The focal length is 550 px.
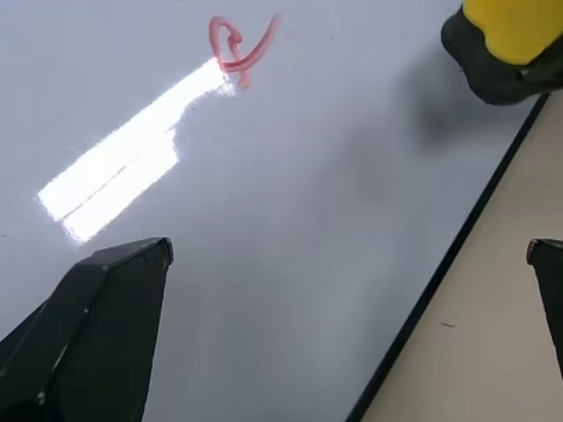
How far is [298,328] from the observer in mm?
164

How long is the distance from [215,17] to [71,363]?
0.459 feet

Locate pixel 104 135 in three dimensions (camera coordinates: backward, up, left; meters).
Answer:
(-0.150, 0.021, 0.048)

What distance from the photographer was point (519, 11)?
0.156m

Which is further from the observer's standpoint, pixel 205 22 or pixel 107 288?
pixel 205 22

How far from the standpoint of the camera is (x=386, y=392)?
6.76 inches

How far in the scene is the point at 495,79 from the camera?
0.158 metres

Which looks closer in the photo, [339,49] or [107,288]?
[107,288]

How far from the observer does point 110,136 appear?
5.94 inches

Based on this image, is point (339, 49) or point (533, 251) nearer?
point (533, 251)

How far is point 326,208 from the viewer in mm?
180

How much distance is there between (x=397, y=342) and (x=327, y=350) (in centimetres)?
2.7

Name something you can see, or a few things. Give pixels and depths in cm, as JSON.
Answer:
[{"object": "whiteboard", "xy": [143, 83], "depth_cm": 16.0}]

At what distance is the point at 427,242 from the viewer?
0.196 meters

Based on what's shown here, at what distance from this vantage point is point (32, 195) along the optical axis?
5.41 inches

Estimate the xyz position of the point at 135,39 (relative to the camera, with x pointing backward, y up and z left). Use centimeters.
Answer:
(-16.3, 5.1, 4.3)

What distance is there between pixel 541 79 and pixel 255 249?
0.094 metres

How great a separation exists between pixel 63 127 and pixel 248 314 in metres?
0.071
